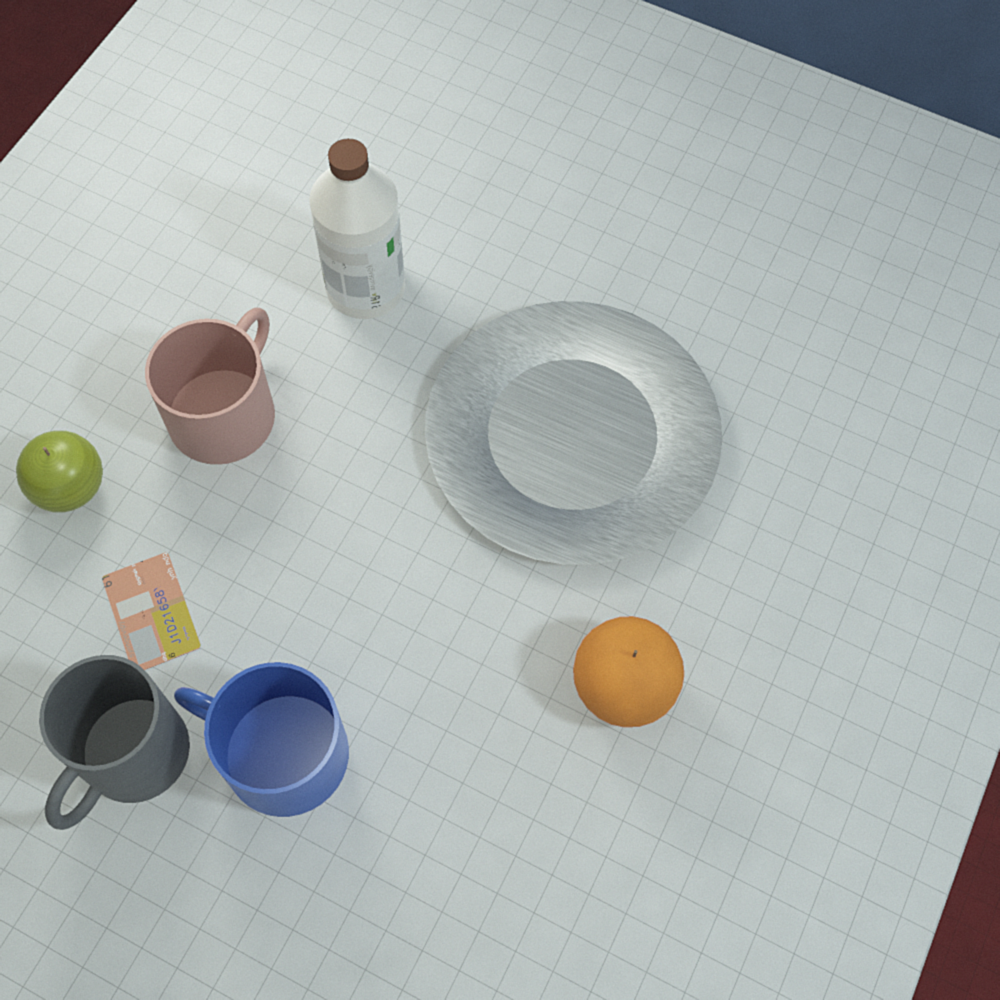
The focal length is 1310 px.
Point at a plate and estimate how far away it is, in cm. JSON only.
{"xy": [573, 432], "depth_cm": 107.6}
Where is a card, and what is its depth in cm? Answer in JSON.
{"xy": [151, 611], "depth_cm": 100.8}
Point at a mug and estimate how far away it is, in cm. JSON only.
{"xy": [105, 730], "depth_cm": 96.6}
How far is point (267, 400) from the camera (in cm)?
104.5
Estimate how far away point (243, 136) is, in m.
1.20
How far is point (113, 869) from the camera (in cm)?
92.8
